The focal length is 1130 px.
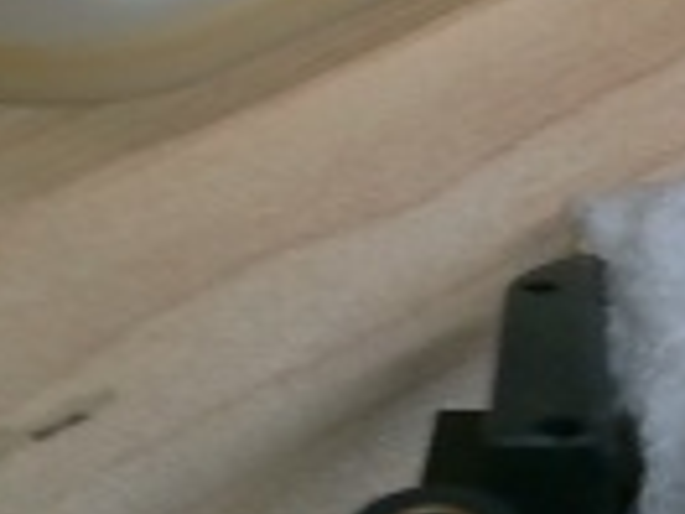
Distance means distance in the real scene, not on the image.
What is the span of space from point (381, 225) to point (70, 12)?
0.128 feet

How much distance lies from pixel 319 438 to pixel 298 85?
0.05 meters

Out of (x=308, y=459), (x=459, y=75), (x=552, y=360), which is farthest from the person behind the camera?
(x=459, y=75)

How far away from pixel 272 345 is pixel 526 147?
0.126ft

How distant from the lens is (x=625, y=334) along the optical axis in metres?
0.09

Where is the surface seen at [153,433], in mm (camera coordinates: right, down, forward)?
(-18, 17, 116)

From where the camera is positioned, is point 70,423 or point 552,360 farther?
point 70,423

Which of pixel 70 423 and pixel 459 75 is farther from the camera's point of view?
pixel 459 75

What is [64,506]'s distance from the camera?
112mm

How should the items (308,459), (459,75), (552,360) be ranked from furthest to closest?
(459,75)
(308,459)
(552,360)

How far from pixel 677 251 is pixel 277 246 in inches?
1.83

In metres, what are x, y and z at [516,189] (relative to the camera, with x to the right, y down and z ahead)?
(0.020, -0.008, 0.130)

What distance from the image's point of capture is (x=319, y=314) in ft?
0.40

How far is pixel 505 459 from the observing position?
2.91 inches

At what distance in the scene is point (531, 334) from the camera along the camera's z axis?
0.286ft

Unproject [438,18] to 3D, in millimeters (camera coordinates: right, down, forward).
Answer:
(13, -30, 144)

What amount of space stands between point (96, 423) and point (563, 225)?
2.12 inches

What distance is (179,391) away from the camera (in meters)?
0.12

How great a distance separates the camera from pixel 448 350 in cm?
11.9

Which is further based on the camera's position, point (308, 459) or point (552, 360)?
point (308, 459)

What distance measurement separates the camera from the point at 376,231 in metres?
0.13

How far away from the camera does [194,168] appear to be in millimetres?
133

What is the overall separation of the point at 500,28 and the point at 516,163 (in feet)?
0.07
